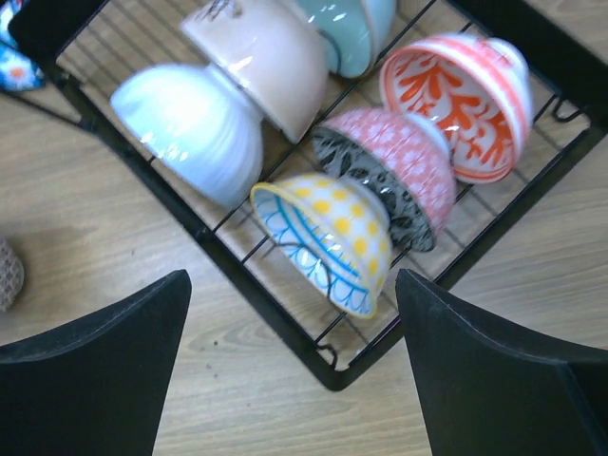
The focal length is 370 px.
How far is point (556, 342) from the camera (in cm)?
7.8
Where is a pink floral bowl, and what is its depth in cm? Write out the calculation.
Position in the image: (395, 152)
Opposite edges: (345, 111), (447, 219)
Apparent span = √((447 − 345)² + (219 − 111)²) = 149 px
Real span ≈ 9.1 cm
Distance from the camera = focal length × real span / apparent span = 370 × 9.1 / 149 = 22.6 cm
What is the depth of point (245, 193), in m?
0.274
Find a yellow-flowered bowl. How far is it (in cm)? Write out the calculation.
Position in the image: (326, 220)
Opposite edges: (287, 180), (384, 282)
Apparent span = √((384 − 287)² + (282 − 180)²) = 141 px
Real span ≈ 8.8 cm
Distance from the camera = focal length × real span / apparent span = 370 × 8.8 / 141 = 23.1 cm
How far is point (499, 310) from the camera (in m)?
0.306
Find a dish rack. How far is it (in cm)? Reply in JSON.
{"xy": [87, 49], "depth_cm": 38.1}
